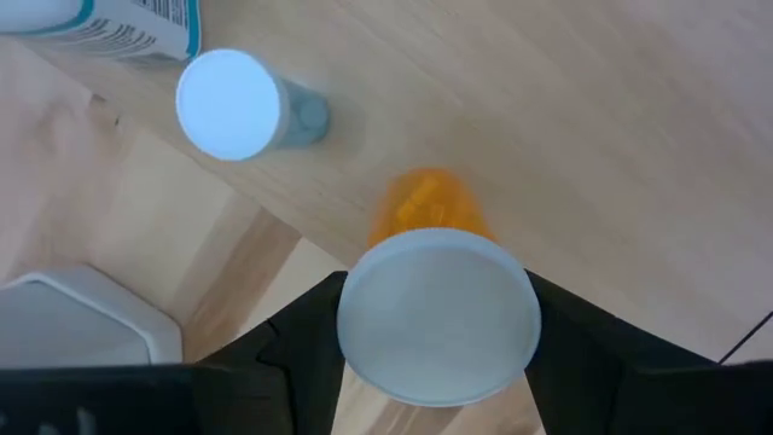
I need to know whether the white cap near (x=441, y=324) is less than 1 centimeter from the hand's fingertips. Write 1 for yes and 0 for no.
0
